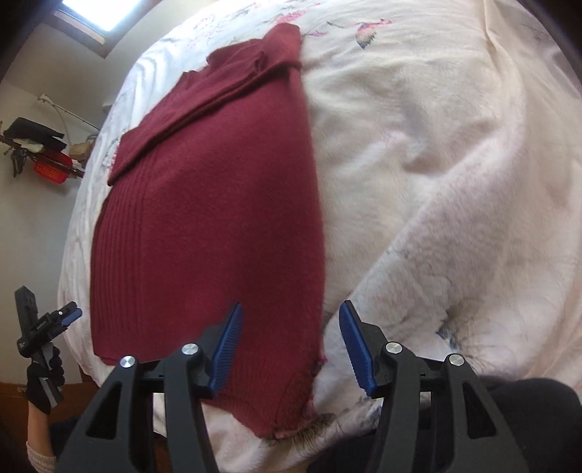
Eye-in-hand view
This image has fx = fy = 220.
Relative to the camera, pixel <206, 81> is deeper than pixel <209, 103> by 0.045 m.
